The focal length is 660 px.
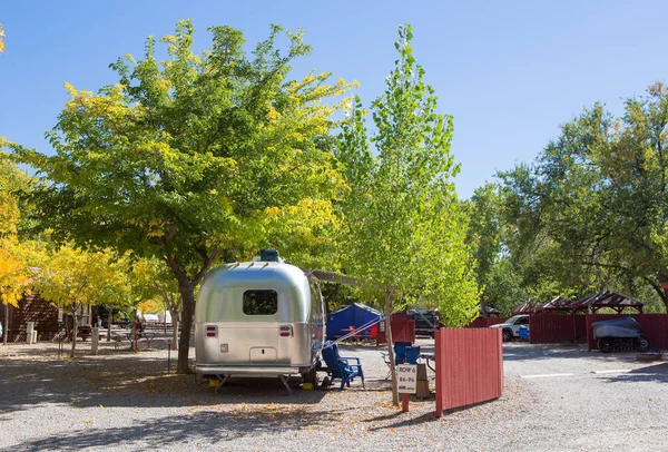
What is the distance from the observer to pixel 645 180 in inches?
1069

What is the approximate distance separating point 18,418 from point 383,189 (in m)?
6.45

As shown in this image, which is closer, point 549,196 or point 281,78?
point 281,78

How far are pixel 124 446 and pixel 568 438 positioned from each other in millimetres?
5308

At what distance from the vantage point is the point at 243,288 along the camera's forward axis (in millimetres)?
11867

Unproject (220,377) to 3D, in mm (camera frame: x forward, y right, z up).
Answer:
(13000, -2233, -3002)

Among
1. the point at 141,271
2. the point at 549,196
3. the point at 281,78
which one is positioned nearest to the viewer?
the point at 281,78

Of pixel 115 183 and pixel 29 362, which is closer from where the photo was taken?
pixel 115 183

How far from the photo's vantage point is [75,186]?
13242 millimetres

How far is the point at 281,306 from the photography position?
11727 millimetres

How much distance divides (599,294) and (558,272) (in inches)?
78.9

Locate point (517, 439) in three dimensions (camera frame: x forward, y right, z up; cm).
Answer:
(805, 224, -261)

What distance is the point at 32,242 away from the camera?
2448 centimetres

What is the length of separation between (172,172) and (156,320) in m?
54.0

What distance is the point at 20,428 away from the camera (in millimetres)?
8812

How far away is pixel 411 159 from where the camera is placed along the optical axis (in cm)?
1062

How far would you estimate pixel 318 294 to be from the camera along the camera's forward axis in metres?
14.7

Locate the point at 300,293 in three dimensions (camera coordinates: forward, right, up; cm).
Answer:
(1187, -61, -121)

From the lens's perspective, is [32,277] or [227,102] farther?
[32,277]

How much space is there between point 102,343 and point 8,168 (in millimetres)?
9094

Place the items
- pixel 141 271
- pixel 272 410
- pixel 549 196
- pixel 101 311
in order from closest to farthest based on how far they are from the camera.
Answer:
pixel 272 410 → pixel 141 271 → pixel 549 196 → pixel 101 311

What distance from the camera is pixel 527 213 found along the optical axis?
3114 centimetres

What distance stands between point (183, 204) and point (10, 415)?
4762 millimetres
